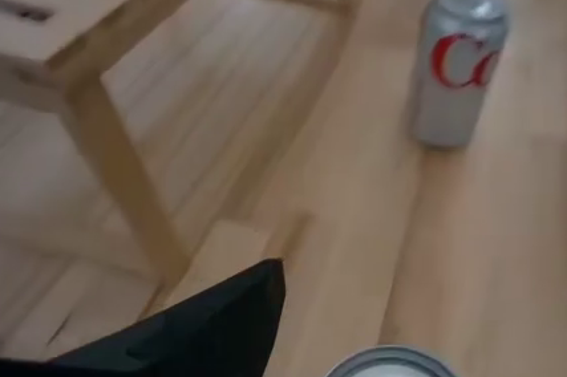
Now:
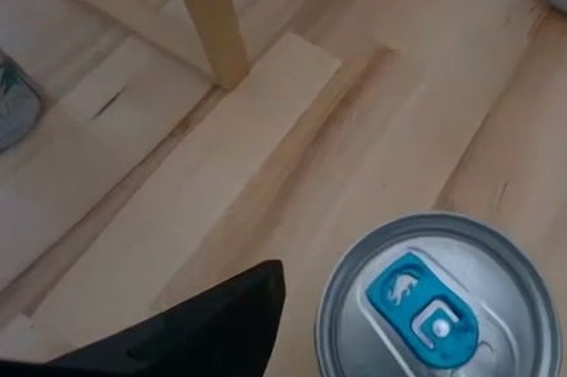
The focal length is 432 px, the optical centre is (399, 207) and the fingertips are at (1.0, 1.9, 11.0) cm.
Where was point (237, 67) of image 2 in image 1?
[177, 265]
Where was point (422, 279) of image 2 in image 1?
out of view
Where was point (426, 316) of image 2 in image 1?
out of view
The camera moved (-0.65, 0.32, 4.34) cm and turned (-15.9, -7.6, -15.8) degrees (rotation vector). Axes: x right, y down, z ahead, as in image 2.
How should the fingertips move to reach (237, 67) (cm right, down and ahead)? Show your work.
Match in image 1: (177, 265)
Lens distortion: small
Without the rotation = (177, 265) rotated by (15.9, 7.6, 15.8) degrees = (251, 93)
Shift in y = 93 - 67 = 26 px
Pixels from centre = 93 - 207 = -114 px
Depth = (focal length * move down - pixels from centre * move ahead) / shift = (432 * 0.32 - (-114) * 4.34) / 26 = (138.24 - (-494.76)) / 26 = 633 / 26 = 24.3 cm
Right of the camera ~ -9.2 cm
Down from the camera ~ -8.0 cm
From the fingertips = (right, down, depth) - fingertips = (-9.2, -8.0, 24.3) - (1.0, 1.9, 11.0) = (-10.2, -9.9, 13.3) cm
Is that point where the fingertips would close? no
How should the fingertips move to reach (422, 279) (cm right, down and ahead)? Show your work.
Match in image 1: out of view, so can't triangulate
Depth by eye ~ 9.6 cm
Right of the camera = (x - centre x) * depth / focal length = (422 - 399) * 9.6 / 432 = 0.5 cm
Down from the camera = (y - centre y) * depth / focal length = (279 - 207) * 9.6 / 432 = 1.6 cm
From the fingertips = (right, down, depth) - fingertips = (0.5, 1.6, 9.6) - (1.0, 1.9, 11.0) = (-0.5, -0.3, -1.4) cm
Is that point where the fingertips would close? yes
